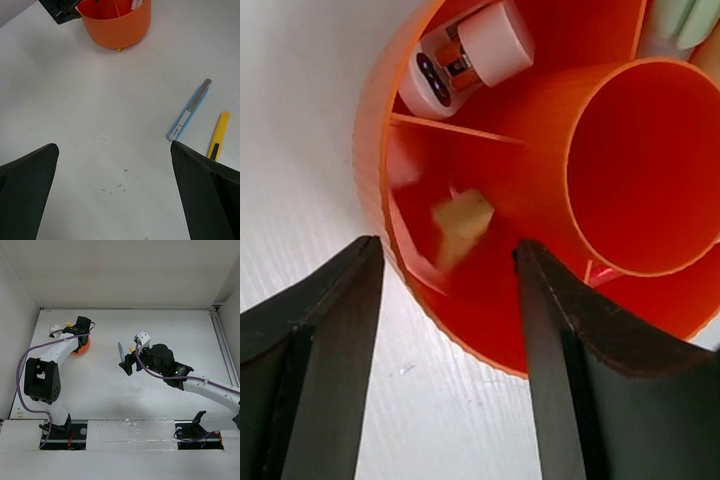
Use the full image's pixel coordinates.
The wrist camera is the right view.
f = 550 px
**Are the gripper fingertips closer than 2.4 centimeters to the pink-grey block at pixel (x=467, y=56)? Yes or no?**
no

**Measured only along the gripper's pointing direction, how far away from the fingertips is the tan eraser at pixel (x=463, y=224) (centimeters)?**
3.1 centimeters

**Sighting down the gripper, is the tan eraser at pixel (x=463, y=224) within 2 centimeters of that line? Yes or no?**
no

